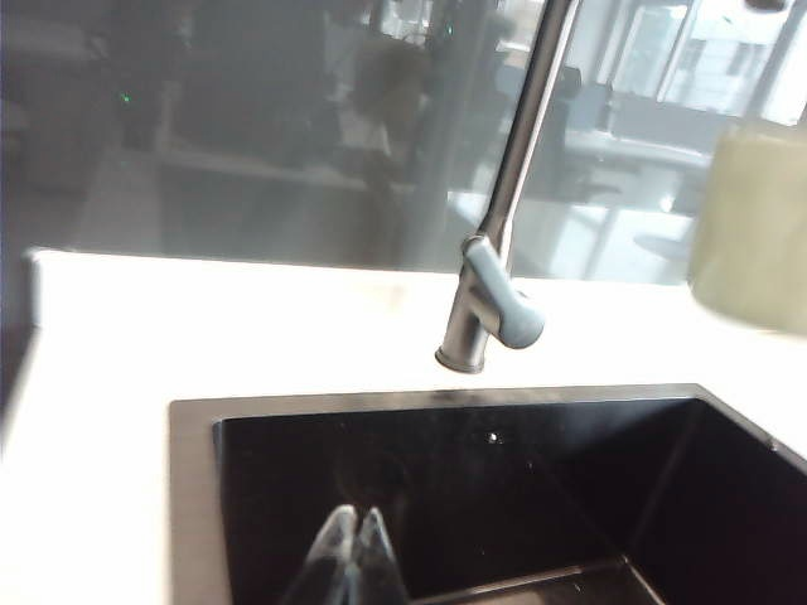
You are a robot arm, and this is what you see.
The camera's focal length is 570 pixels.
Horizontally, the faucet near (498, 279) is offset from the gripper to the right.
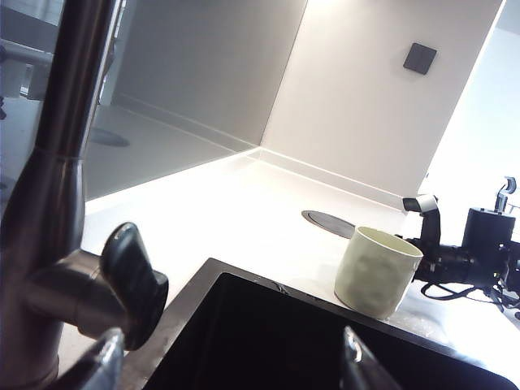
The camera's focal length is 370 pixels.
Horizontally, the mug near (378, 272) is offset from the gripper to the right.
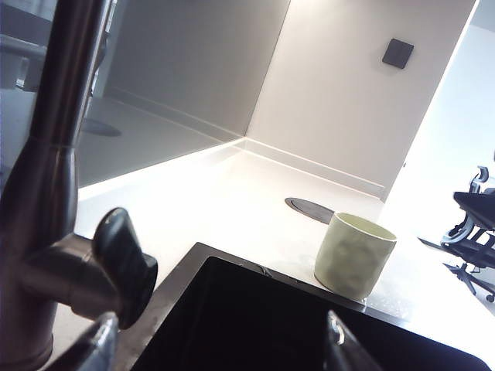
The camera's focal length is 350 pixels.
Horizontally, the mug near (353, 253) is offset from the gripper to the right.
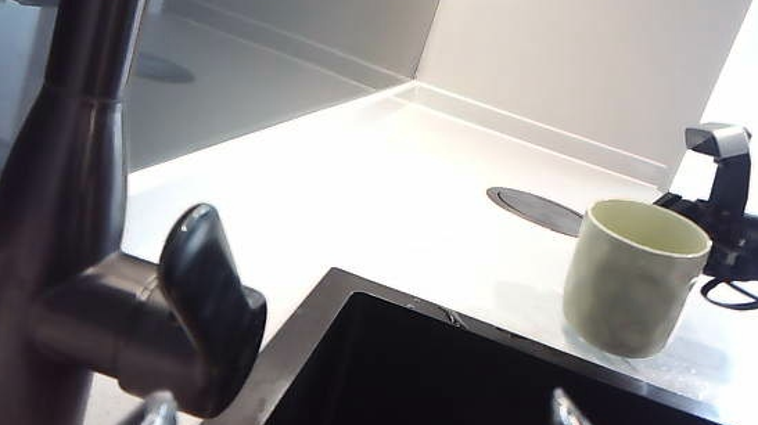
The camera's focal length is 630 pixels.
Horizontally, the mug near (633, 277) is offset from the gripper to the right.
